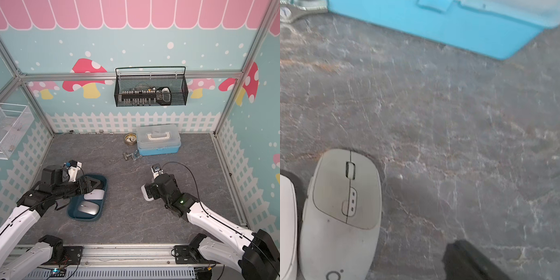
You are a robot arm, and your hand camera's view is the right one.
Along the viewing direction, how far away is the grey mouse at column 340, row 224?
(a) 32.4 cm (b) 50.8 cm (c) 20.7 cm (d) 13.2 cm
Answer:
(c) 20.7 cm
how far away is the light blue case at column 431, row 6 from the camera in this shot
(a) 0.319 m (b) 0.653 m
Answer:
(a) 0.319 m
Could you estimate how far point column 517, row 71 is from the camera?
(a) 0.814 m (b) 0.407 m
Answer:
(b) 0.407 m
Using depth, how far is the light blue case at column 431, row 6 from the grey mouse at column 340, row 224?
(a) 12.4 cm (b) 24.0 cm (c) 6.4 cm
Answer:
(b) 24.0 cm
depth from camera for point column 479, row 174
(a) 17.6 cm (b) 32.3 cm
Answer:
(b) 32.3 cm
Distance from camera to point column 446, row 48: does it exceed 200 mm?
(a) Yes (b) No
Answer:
(a) Yes
